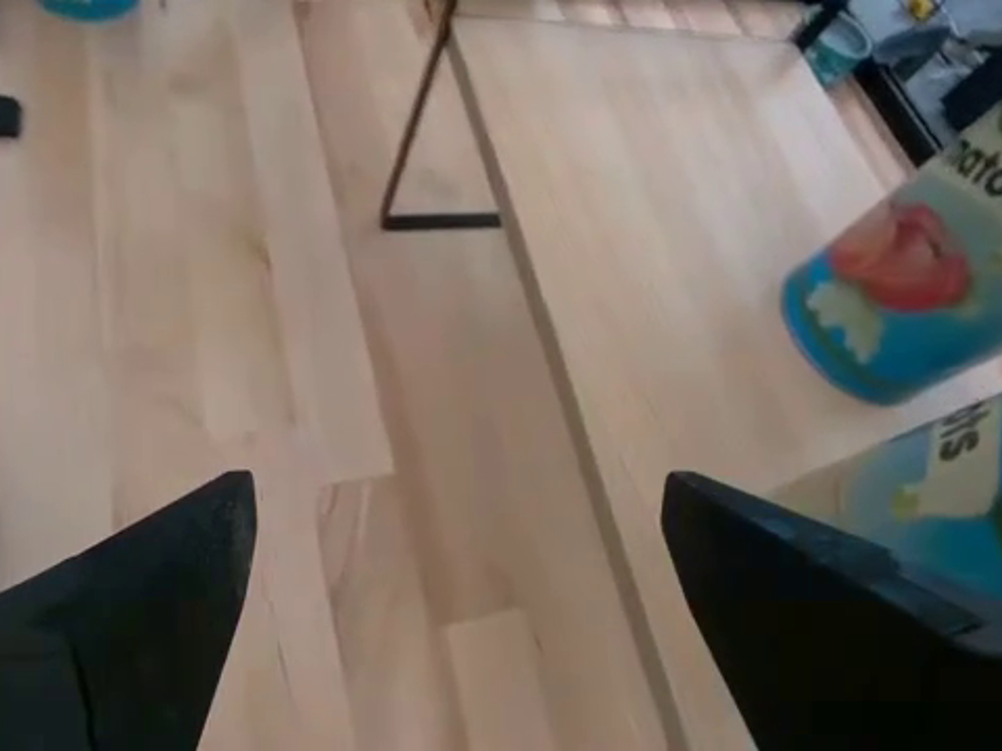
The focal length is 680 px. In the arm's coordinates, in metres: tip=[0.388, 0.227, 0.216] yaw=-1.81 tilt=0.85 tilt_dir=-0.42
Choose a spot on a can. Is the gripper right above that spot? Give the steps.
Can: at (942, 280)
Going straight down, the gripper lands at: (331, 645)
Gap right in the picture ≈ 0.166 m
Gap up in the picture ≈ 0.091 m
Picture right, in the arm's axes = (cos(yaw), sin(yaw)) = (cos(-1.81), sin(-1.81)) = (-0.237, -0.972)
Picture up, in the arm's axes = (-sin(yaw), cos(yaw)) = (0.972, -0.237)
Move = gap right × picture right + gap up × picture up = 0.166 × (-0.237, -0.972) + 0.091 × (0.972, -0.237) = (0.049, -0.183) m
Goal = tip + move = (0.388, 0.227) + (0.049, -0.183) = (0.437, 0.044) m
Length of the move = √(0.049² + (-0.183)²) = 0.189 m
Lined up (within 0.02 m)? 0.189 ≥ 0.02, so no
